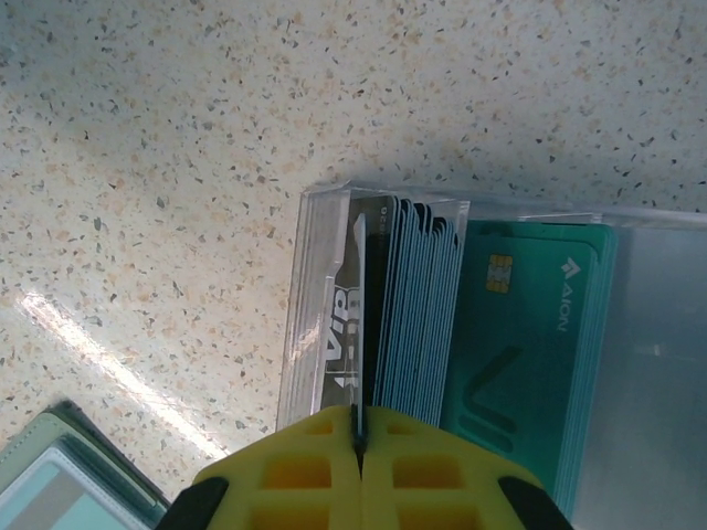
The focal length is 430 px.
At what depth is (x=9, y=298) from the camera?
0.171 m

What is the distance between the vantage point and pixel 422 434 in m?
0.075

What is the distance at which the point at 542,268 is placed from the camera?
4.39 inches

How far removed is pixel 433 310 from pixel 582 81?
0.396 ft

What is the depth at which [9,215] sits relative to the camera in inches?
6.65

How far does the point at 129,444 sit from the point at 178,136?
125 mm

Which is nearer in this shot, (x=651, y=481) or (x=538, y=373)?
(x=538, y=373)

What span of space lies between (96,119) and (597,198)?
196 mm

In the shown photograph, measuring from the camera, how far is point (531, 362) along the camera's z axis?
111 millimetres

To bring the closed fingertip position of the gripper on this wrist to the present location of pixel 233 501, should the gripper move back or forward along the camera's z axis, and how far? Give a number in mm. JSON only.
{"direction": "back", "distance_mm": 36}

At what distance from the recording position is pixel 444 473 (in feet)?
0.229

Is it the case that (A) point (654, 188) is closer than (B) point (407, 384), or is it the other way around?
(B) point (407, 384)

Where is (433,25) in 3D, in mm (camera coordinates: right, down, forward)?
(30, -92, 163)

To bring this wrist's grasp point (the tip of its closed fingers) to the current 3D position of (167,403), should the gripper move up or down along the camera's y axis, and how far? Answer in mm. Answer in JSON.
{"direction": "down", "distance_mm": 19}

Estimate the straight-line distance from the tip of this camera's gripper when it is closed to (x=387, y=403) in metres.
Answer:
0.009

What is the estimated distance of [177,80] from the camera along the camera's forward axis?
16.5 centimetres

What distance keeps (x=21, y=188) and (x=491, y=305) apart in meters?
0.181

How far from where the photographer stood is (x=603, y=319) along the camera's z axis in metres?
0.106

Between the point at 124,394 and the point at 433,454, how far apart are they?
0.492 ft

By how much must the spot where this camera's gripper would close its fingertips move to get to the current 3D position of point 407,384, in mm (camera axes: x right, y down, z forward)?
(11, -7, 9)

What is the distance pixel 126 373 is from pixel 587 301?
0.167 meters

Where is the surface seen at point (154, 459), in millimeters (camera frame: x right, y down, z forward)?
(-82, 78, 175)

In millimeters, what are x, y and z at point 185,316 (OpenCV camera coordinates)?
(-67, 19, 171)

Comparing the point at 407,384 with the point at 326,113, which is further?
the point at 326,113

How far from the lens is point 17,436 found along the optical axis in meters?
0.171
